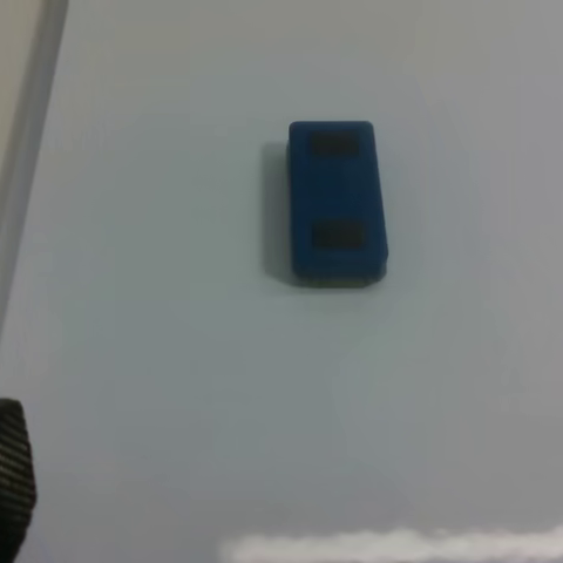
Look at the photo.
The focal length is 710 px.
<question>Depth estimate for the eraser, please. Report lengths in cm.</question>
<answer>41.6</answer>
<question>Tell me how wide the eraser is. Report lengths in cm.</question>
<answer>5.5</answer>
